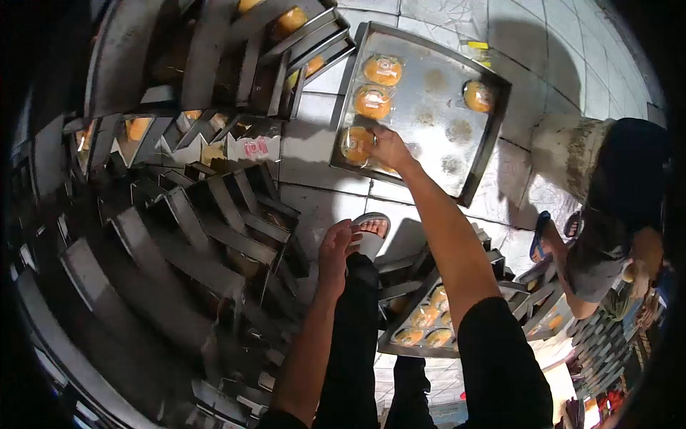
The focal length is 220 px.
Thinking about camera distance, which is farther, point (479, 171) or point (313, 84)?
point (313, 84)

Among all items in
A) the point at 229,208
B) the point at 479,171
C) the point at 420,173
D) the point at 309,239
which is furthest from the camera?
the point at 309,239

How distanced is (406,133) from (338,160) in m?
0.218

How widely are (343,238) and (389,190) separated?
32.5 centimetres

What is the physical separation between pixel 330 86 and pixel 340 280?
26.02 inches

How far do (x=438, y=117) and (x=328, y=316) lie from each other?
0.601 meters

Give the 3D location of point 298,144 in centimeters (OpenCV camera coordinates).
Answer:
(-13.3, -21.9, 64.3)

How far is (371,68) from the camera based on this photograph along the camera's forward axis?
0.472 metres

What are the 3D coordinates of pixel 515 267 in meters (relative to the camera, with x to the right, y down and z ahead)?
(0.783, 0.235, 0.740)

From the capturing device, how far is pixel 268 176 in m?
0.679

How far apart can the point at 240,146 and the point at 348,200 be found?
16.19 inches

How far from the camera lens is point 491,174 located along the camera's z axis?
0.611m

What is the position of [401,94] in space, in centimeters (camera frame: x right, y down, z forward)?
(16.6, -34.3, 53.5)

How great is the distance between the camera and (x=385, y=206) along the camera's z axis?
0.716m

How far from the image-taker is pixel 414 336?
0.704 m

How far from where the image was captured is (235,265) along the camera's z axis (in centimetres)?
42.7

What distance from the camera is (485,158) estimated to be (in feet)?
1.833

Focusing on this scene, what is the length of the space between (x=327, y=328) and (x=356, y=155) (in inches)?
18.26

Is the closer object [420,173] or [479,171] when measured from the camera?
[420,173]

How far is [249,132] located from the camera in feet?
2.071

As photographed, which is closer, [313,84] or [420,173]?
[420,173]

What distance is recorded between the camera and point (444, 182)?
643 millimetres

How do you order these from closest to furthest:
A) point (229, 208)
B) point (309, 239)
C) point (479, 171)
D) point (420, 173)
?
point (420, 173), point (229, 208), point (479, 171), point (309, 239)
